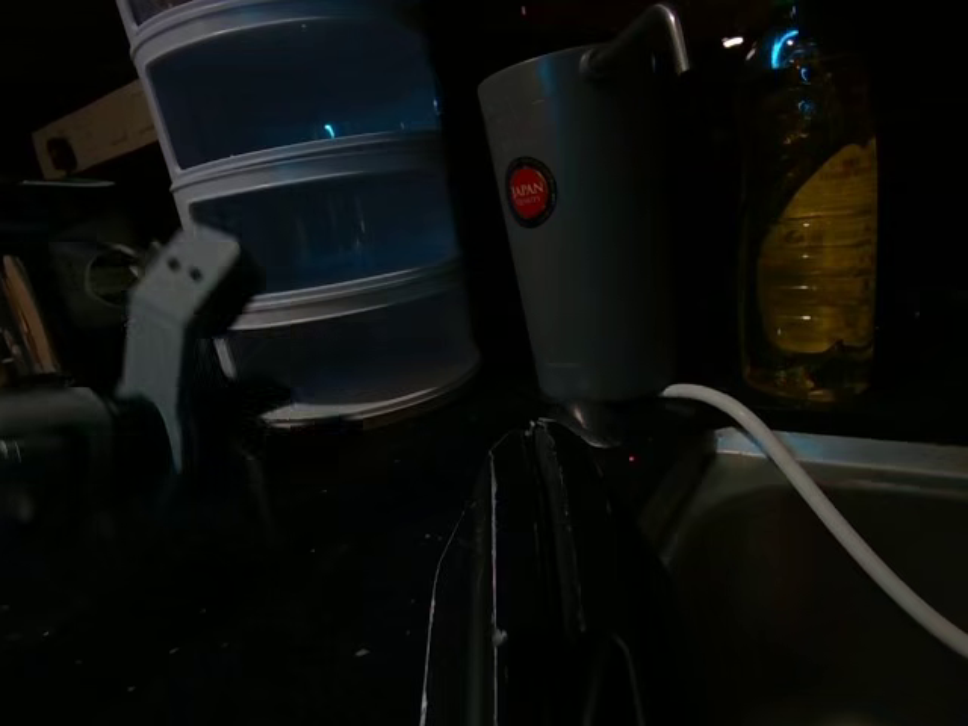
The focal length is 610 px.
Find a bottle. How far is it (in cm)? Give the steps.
Position in the image: (808, 265)
Edges: (808, 31), (808, 400)
Span in the image = 400 - 31 = 369 px
Physical span: about 22.5 cm
Distance from the camera = focal length * physical span / span in the image = 610 * 22.5 / 369 = 37.2 cm
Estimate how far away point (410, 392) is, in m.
0.494
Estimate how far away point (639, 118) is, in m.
0.395
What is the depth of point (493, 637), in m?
0.063
